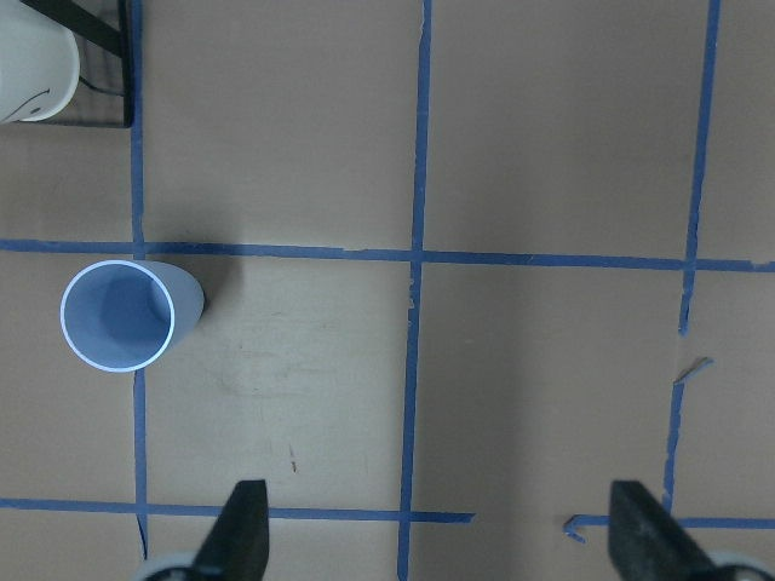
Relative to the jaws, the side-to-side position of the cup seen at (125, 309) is 23.3 cm to the left.
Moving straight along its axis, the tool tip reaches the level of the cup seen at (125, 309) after 30.3 cm.
